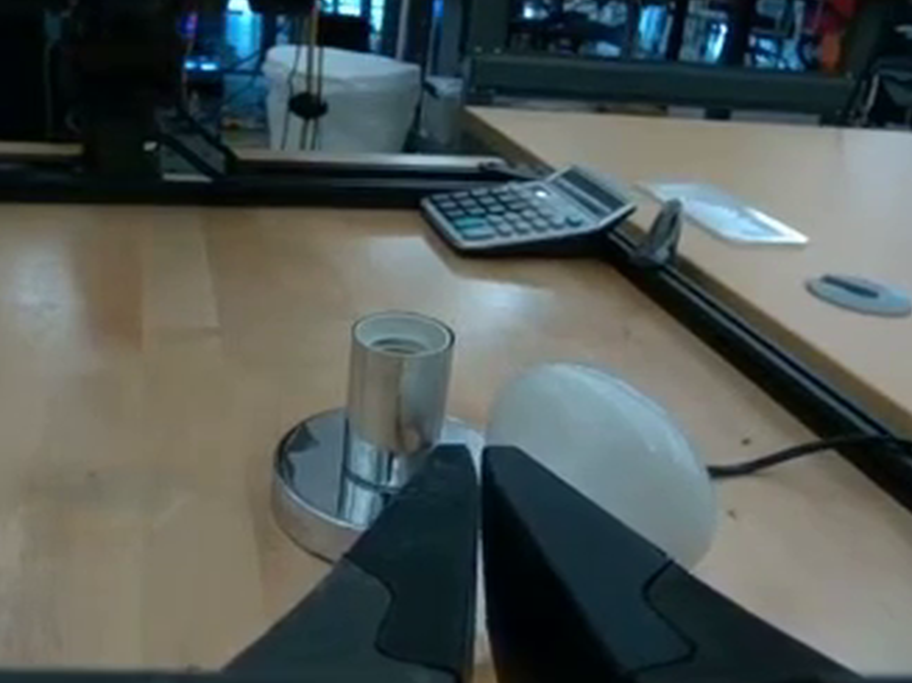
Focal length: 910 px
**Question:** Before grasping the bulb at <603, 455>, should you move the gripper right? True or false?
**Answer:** True

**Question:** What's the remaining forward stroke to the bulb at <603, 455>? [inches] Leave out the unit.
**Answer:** 6.9

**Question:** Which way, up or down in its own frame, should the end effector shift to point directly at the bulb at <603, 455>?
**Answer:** down

